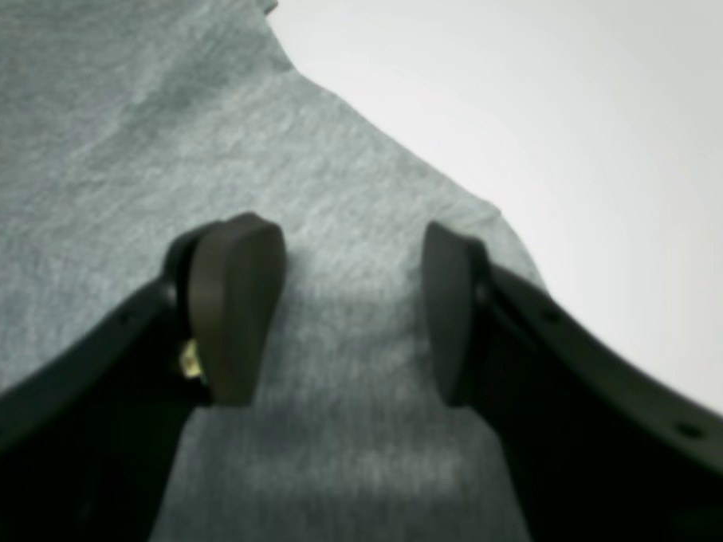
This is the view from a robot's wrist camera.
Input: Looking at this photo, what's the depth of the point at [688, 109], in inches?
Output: 5.4 inches
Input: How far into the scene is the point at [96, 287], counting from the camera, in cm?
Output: 12.5 centimeters
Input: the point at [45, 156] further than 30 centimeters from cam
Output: no
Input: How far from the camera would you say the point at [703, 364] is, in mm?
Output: 118 millimeters
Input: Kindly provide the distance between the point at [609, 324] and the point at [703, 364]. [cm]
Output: 2.5 centimeters
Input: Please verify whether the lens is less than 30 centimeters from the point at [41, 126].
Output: yes
